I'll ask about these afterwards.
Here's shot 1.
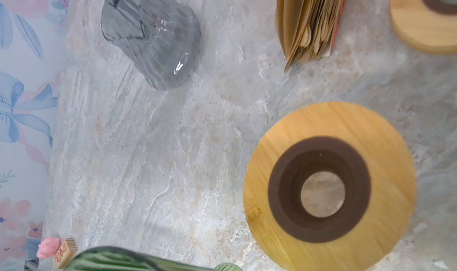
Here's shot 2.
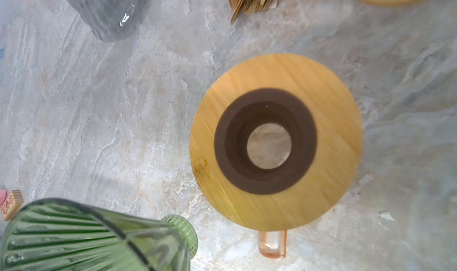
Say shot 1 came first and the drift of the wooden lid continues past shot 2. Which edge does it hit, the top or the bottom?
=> the top
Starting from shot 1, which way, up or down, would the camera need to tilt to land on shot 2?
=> down
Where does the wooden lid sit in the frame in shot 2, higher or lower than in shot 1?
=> higher
